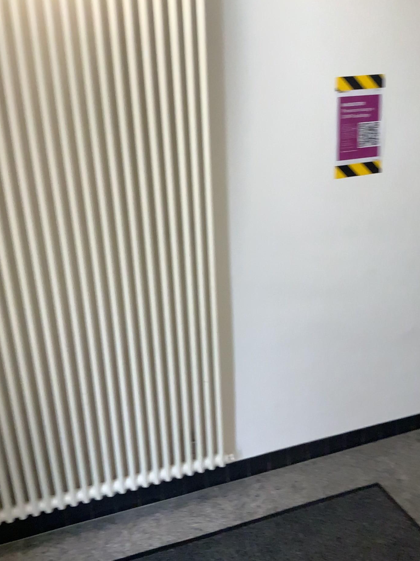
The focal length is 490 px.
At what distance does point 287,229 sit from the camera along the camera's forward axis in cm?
190

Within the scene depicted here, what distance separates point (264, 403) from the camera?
82.4 inches

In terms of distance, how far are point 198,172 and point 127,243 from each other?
1.12ft

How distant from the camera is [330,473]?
2.14 metres

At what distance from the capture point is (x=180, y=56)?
5.05 ft

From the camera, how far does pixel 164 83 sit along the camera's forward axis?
1.53 metres

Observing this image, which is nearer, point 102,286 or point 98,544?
point 102,286

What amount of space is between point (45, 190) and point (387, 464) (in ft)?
6.04

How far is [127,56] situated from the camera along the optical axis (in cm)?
149

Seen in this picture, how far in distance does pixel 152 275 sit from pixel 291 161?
0.67 meters

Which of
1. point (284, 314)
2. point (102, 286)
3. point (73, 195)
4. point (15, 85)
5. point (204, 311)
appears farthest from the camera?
point (284, 314)

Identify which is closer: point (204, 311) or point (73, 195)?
point (73, 195)

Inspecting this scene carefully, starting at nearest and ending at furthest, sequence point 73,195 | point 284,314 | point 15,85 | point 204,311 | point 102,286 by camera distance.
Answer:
point 15,85
point 73,195
point 102,286
point 204,311
point 284,314

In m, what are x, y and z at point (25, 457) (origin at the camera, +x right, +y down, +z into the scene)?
(-0.67, 0.65, 1.77)

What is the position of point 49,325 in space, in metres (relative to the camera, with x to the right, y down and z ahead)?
(-0.55, 0.16, 1.68)

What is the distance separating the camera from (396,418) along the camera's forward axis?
234 centimetres

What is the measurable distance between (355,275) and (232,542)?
45.4 inches

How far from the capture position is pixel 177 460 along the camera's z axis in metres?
1.98

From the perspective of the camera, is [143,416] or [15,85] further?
[143,416]

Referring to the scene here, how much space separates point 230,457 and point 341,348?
676 mm

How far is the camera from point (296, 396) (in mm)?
2134

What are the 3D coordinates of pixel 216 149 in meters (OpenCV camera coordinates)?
(0.02, -0.46, 1.73)

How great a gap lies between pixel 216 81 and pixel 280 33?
284 mm
